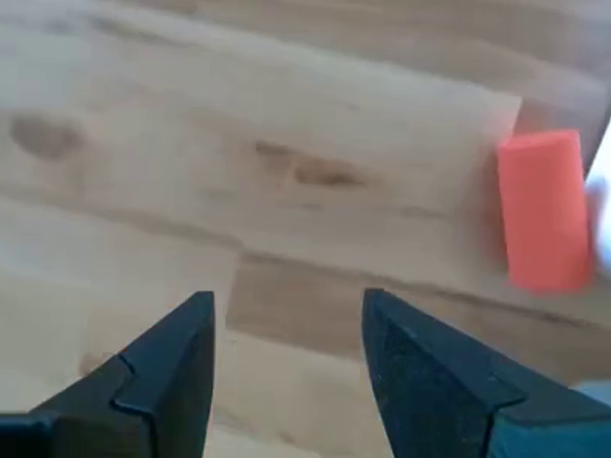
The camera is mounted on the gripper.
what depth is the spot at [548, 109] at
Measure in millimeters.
225
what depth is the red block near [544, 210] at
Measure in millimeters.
205
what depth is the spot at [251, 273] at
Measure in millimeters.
229
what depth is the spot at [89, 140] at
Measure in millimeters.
215
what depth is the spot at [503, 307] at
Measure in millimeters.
238
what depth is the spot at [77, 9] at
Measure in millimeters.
206
